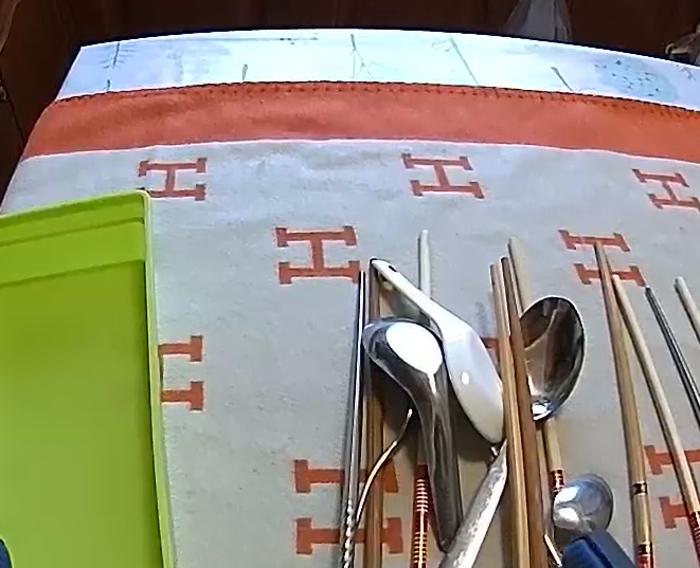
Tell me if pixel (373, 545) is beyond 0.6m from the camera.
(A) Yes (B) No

B

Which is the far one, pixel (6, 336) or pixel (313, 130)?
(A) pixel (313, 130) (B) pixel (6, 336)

A

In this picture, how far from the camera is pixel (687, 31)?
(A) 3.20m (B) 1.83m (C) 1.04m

C

